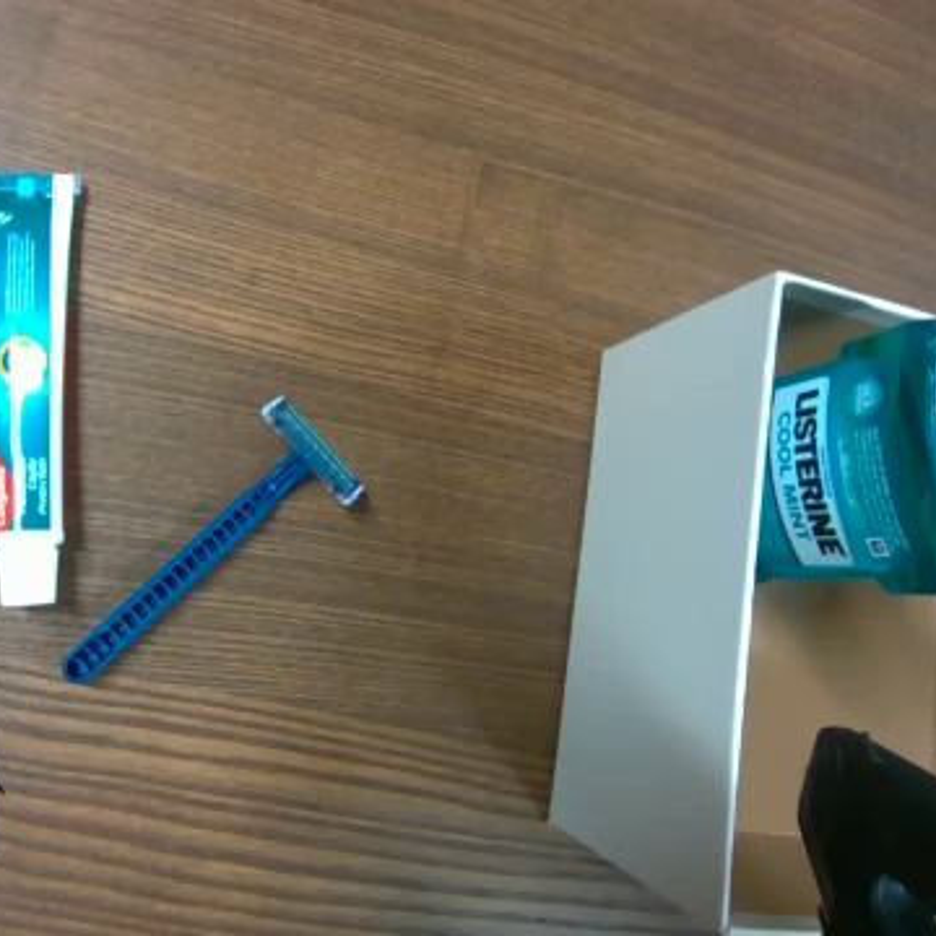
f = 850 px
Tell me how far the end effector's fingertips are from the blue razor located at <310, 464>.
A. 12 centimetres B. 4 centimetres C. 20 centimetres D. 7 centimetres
C. 20 centimetres
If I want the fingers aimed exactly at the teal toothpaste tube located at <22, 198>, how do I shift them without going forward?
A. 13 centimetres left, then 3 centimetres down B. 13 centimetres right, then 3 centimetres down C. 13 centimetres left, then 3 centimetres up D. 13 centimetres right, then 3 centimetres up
C. 13 centimetres left, then 3 centimetres up
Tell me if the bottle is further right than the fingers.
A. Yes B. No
A. Yes
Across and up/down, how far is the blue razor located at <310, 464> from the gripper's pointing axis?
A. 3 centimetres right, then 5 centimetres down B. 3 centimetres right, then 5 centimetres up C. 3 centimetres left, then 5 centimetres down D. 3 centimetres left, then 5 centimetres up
C. 3 centimetres left, then 5 centimetres down
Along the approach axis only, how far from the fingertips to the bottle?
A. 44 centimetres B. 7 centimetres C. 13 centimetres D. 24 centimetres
C. 13 centimetres
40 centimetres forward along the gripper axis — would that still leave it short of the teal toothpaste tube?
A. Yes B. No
B. No
